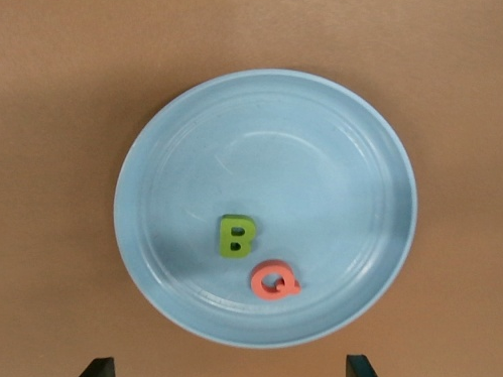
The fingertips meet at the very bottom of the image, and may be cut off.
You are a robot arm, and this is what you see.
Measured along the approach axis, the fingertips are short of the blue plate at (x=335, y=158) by 4.2 in.
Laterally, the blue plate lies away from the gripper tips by 2.5 in right.
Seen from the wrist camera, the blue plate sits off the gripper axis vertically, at 3.5 in up.
